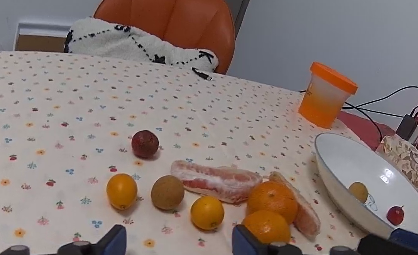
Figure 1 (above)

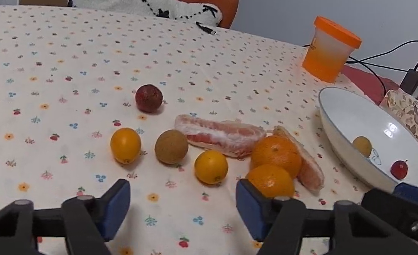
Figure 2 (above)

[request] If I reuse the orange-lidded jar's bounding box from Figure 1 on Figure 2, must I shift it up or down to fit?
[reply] up
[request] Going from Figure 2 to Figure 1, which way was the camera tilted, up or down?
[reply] up
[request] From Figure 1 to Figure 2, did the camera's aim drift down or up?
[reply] down
